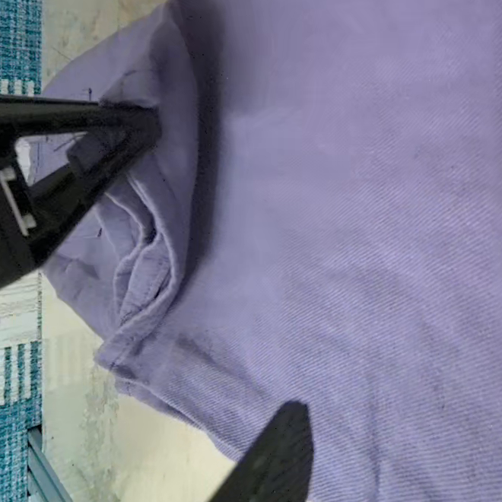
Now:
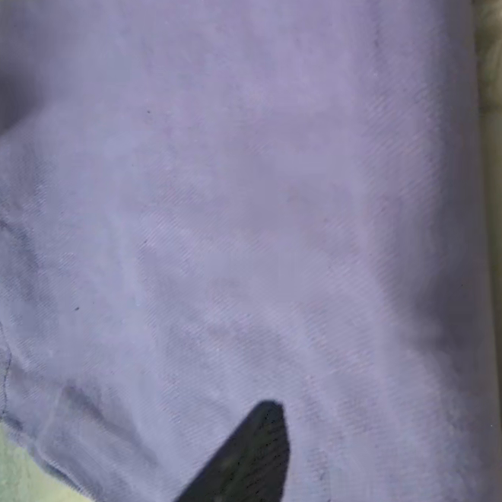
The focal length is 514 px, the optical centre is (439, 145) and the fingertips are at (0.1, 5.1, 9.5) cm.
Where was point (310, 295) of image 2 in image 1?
[432, 233]
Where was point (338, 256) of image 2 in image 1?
[464, 195]
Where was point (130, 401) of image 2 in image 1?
[242, 347]
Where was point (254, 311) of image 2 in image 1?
[373, 254]
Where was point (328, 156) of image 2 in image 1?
[458, 112]
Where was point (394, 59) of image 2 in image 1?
out of view
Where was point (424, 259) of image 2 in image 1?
out of view
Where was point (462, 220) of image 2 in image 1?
out of view
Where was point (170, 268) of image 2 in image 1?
[291, 224]
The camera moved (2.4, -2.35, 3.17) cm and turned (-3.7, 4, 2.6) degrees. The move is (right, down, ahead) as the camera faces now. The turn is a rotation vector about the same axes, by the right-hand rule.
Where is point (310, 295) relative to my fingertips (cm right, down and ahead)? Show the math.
Match in image 1: (432, 233)
Lens distortion: small
Corrected for the turn = (432, 233) rotated by (3.7, -4, -2.6) degrees = (399, 200)
Shift in y = 200 - 295 = -95 px
Pixels from centre = 200 - 145 = 55 px
Depth = (focal length * move down - pixels from centre * move ahead) / shift = (514 * (-2.35) - 55 * 3.17) / (-95) = (-1207.9 - 174.35) / (-95) = -1382.25 / (-95) = 14.6 cm
Right of the camera ≈ -3.6 cm
Down from the camera ≈ 4.0 cm
Offset = (right, down, depth) - fingertips = (-3.6, 4.0, 14.6) - (0.1, 5.1, 9.5) = (-3.7, -1.1, 5.1) cm
Between the fingers? no
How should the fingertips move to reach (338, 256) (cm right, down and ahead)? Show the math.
Match in image 1: (464, 195)
Lens distortion: small
Corrected for the turn = (464, 195) rotated by (3.7, -4, -2.6) degrees = (430, 161)
Shift in y = 161 - 256 = -95 px
Pixels from centre = 161 - 145 = 16 px
Depth = (focal length * move down - pixels from centre * move ahead) / shift = (514 * (-2.35) - 16 * 3.17) / (-95) = (-1207.9 - 50.72) / (-95) = -1258.62 / (-95) = 13.2 cm
Right of the camera ≈ -2.6 cm
Down from the camera ≈ 2.7 cm
Offset = (right, down, depth) - fingertips = (-2.6, 2.7, 13.2) - (0.1, 5.1, 9.5) = (-2.7, -2.4, 3.7) cm
Between the fingers? no
